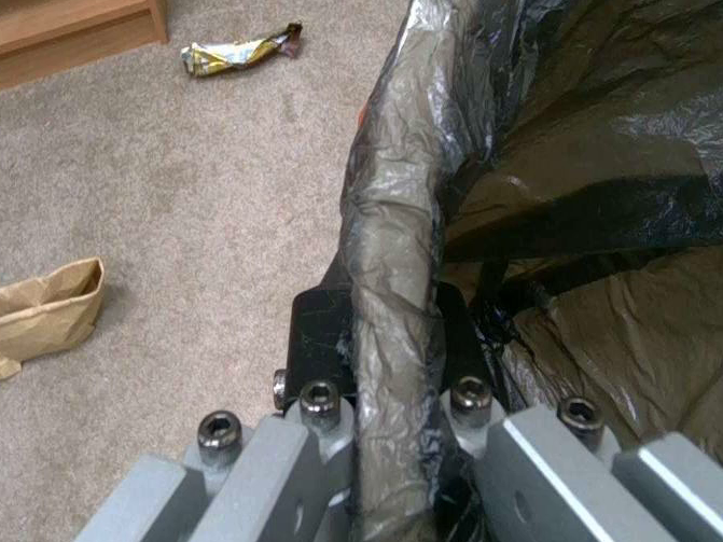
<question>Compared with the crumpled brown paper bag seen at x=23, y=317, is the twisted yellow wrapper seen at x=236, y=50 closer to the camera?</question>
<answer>No</answer>
